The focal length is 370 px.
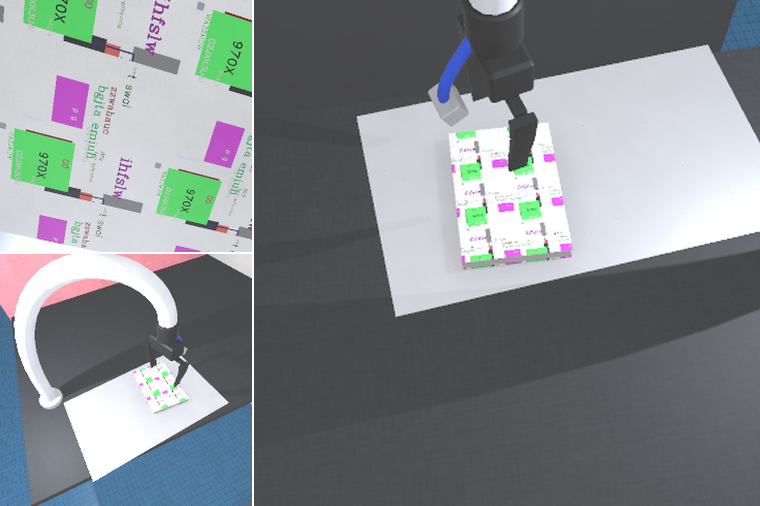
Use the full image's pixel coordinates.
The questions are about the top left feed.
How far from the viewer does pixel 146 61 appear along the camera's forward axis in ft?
0.521

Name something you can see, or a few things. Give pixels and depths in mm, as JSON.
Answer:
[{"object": "book", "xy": [114, 92], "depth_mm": 165}]

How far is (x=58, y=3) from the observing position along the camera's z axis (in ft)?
0.520

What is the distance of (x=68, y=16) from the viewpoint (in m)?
0.159

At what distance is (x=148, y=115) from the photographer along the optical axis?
165 millimetres

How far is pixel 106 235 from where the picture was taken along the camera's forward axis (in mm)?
188

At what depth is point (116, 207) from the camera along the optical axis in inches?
7.16

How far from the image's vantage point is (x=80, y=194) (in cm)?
18.3
